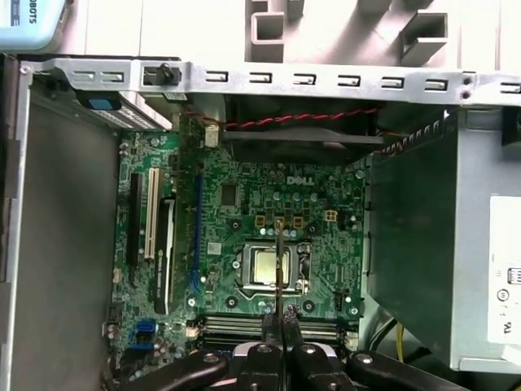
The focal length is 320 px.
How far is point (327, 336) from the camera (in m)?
0.308
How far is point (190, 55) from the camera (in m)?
0.337
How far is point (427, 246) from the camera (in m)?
0.201
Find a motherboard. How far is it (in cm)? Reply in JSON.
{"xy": [203, 215], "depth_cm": 31.9}
